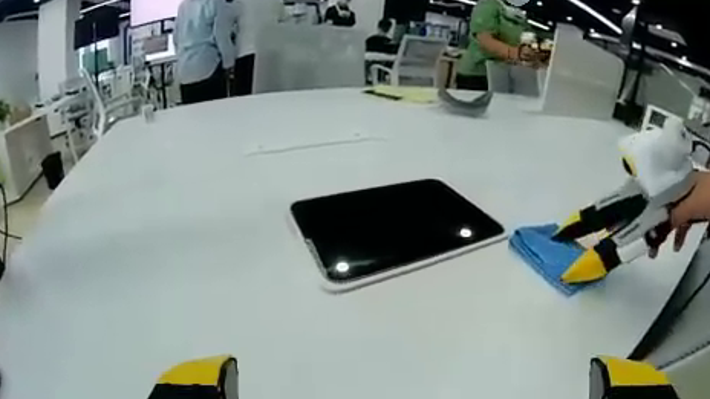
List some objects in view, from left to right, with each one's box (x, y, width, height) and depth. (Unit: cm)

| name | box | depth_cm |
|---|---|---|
| black tablet | [291, 179, 214, 110] | 36.1 |
| white office chair | [369, 35, 78, 52] | 273.8 |
| blue cloth | [510, 225, 84, 72] | 35.9 |

